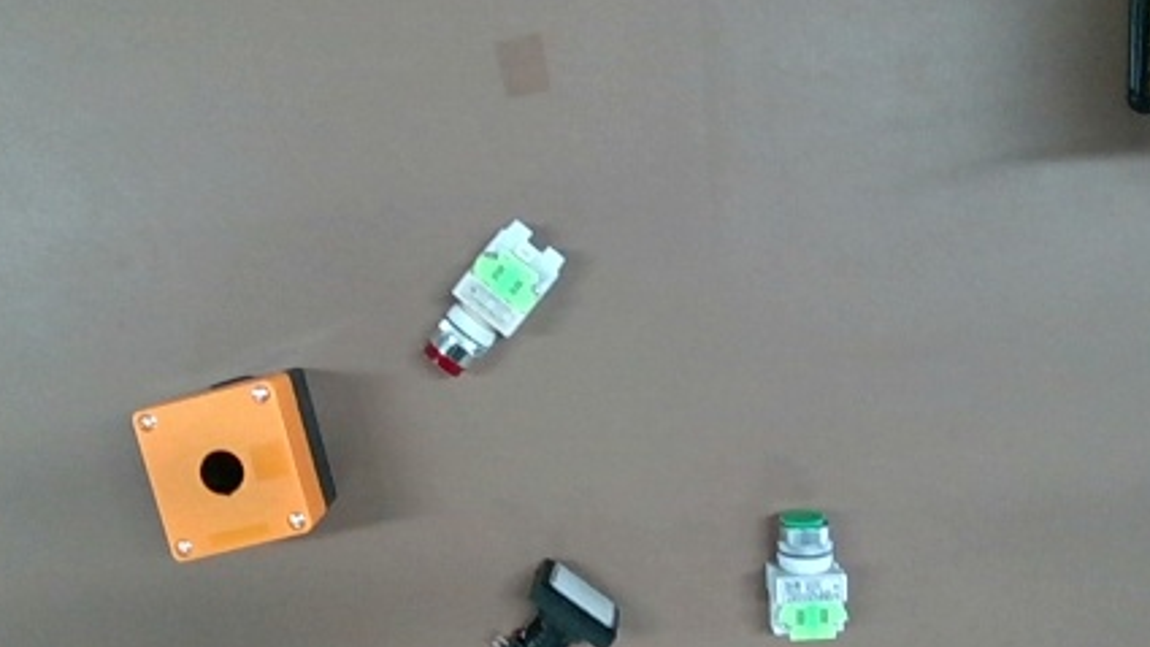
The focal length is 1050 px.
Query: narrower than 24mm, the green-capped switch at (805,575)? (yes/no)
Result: No.
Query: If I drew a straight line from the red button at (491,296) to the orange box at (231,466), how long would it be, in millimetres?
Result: 153mm.
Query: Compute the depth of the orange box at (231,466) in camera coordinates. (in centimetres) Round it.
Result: 51cm.
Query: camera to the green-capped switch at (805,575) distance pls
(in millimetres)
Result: 541mm.
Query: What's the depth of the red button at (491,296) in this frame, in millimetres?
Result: 527mm.
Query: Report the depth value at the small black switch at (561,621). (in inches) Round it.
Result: 21in.
